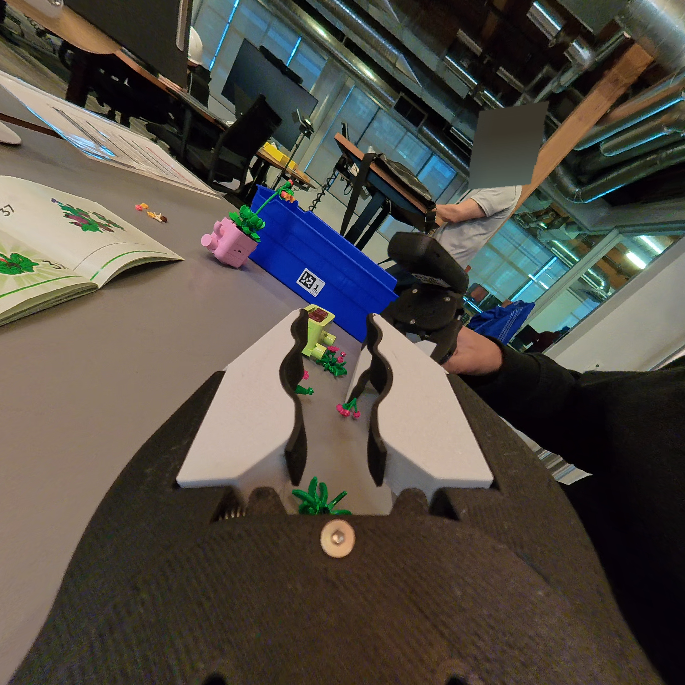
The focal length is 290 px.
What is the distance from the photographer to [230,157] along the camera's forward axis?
2.04m

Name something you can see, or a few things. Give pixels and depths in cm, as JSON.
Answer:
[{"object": "open instruction booklet", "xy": [66, 240], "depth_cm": 21.6}, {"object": "person", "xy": [474, 218], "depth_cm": 188.3}, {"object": "plant", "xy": [233, 240], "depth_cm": 36.8}, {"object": "blue bin", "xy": [322, 259], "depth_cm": 44.9}, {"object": "yellow-green pot", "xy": [316, 330], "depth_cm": 32.1}]

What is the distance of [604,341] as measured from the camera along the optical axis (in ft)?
8.56

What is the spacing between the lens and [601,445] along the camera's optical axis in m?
0.31

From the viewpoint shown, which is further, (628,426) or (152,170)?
(152,170)

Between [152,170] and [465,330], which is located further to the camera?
[152,170]

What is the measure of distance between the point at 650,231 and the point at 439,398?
13.840 feet

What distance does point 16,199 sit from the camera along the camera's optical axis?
211 millimetres

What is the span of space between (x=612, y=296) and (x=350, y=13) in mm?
4985

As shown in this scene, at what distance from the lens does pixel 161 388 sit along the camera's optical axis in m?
0.19

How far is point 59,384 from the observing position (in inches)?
6.03

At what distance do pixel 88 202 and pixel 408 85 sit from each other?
594.2 cm

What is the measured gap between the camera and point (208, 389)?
8.7cm

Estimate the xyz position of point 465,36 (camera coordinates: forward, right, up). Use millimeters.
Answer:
(3291, 1408, 3504)

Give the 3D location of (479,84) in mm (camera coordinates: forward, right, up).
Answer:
(3556, 1698, 3190)

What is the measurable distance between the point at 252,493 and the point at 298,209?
639mm

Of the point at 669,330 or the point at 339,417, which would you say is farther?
the point at 669,330

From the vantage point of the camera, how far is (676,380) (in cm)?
26.2
